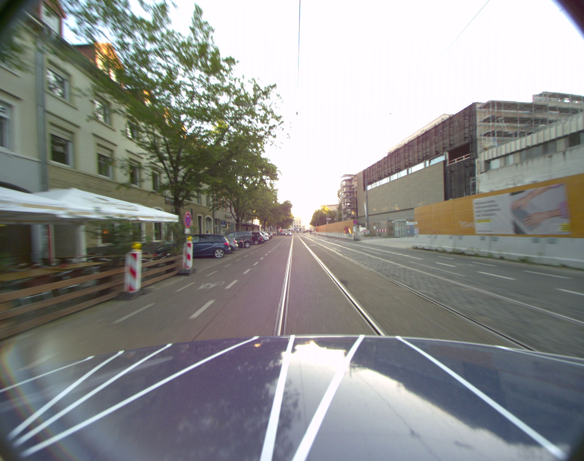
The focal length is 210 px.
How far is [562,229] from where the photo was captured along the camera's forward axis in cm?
684

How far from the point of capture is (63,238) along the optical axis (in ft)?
34.0

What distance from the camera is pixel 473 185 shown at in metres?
30.8

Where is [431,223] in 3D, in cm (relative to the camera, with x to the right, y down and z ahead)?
(912, -60, 1354)

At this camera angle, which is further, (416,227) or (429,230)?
(416,227)

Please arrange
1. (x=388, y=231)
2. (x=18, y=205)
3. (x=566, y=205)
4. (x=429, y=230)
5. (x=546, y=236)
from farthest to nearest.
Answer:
1. (x=388, y=231)
2. (x=429, y=230)
3. (x=546, y=236)
4. (x=566, y=205)
5. (x=18, y=205)

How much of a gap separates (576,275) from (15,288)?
48.3ft

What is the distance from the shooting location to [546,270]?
284 inches

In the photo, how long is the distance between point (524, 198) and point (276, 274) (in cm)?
994

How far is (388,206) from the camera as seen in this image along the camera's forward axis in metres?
50.7

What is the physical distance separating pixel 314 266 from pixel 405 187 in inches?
1721

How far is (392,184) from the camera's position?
48.9m

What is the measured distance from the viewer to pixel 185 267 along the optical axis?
790cm

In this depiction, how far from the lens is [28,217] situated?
3701 millimetres

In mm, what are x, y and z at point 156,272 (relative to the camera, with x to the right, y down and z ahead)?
(-5231, 1523, 7828)

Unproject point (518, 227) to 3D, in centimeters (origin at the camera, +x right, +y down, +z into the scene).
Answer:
(902, -20, 820)

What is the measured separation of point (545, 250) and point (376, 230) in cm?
2737

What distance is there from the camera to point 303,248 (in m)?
18.2

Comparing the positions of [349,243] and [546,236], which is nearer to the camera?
[546,236]

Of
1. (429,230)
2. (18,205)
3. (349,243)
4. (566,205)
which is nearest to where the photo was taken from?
(18,205)

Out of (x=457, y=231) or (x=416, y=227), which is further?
(x=416, y=227)

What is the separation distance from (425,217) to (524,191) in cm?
632

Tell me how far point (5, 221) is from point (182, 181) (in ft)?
26.8
